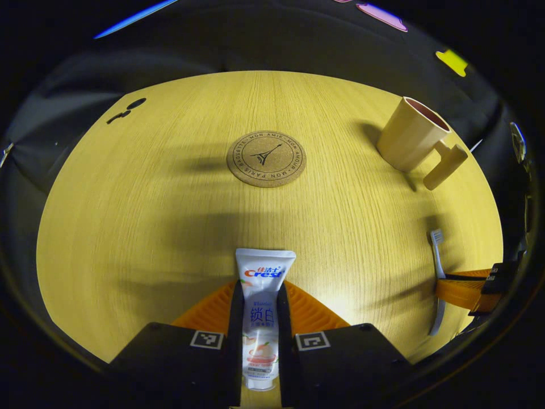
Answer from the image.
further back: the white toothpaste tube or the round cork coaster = round cork coaster
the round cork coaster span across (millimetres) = 92
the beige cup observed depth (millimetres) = 161
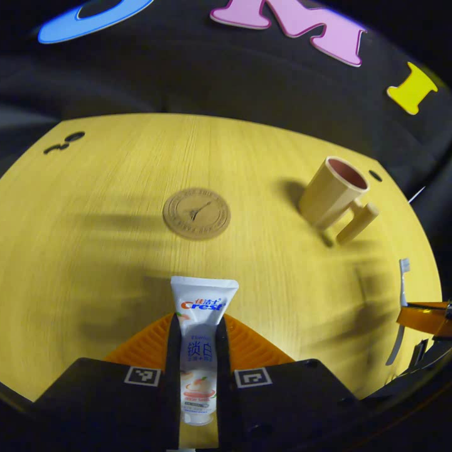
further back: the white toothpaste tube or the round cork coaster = round cork coaster
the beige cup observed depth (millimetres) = 198
